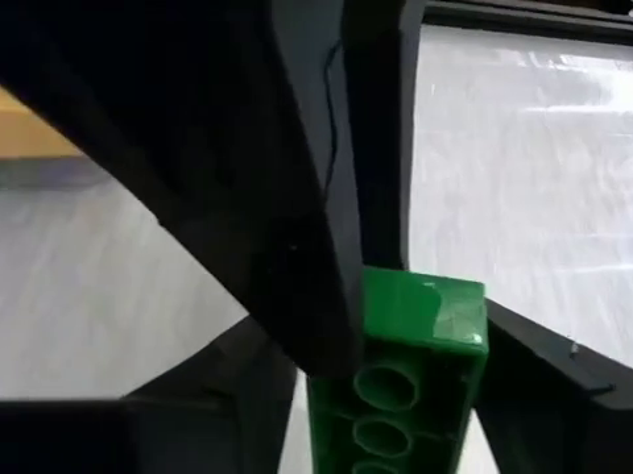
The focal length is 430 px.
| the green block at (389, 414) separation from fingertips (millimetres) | 30 |
